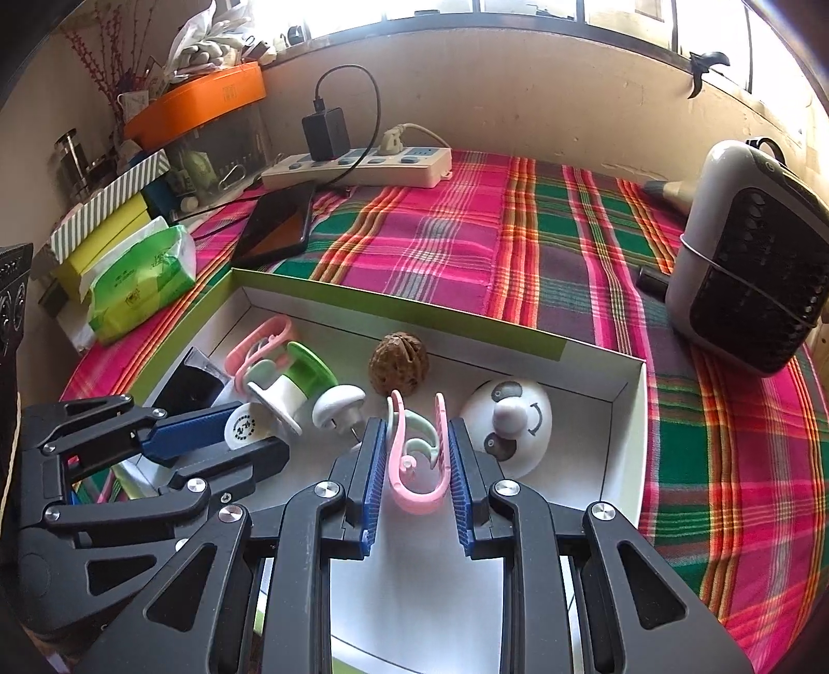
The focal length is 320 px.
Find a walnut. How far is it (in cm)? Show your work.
Location: (398, 363)
Edges: (369, 363), (428, 364)
Size in the image = sqrt((428 - 369)^2 + (364 - 363)^2) = 59 px
Physical size: about 2.6 cm
Distance from the camera = focal length * physical size / size in the image = 320 * 2.6 / 59 = 14.1 cm
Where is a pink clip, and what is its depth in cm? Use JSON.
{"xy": [401, 464], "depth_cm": 10.4}
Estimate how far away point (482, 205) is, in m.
0.271
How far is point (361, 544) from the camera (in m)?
0.066
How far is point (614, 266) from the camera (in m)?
0.202
